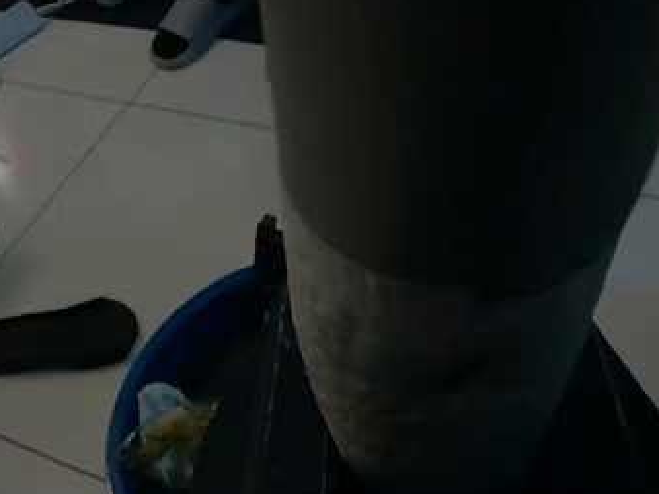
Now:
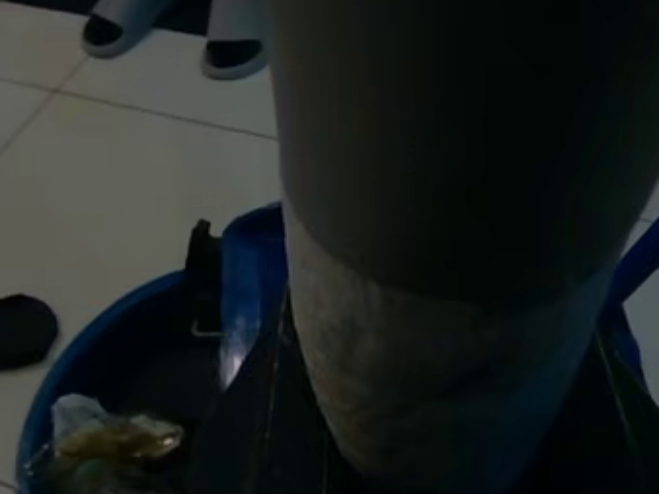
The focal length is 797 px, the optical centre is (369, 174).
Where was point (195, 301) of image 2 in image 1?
[264, 293]
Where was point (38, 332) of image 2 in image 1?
[119, 333]
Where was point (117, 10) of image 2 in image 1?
[184, 24]
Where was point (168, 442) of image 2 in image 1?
hidden
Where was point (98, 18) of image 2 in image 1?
[166, 32]
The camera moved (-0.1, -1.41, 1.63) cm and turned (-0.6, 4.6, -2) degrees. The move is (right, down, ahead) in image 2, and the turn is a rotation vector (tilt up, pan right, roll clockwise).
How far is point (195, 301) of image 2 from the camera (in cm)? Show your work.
In image 1: (264, 293)
Lens distortion: small
Corrected for the turn = (264, 293) rotated by (0.6, -4.6, 2) degrees = (194, 281)
Parallax in y = 281 - 301 = -20 px
Pixels from centre = 281 - 174 = 107 px
Depth = (focal length * move down - pixels from centre * move ahead) / parallax = (797 * (-1.41) - 107 * 1.63) / (-20) = (-1123.77 - 174.41) / (-20) = -1298.18 / (-20) = 64.9 cm
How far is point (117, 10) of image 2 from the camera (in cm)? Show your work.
In image 1: (184, 24)
Lens distortion: small
Corrected for the turn = (184, 24) rotated by (0.6, -4.6, 2) degrees = (120, 4)
Parallax in y = 4 - 10 = -6 px, too small to triangulate
Depth by eye ≈ 132.3 cm
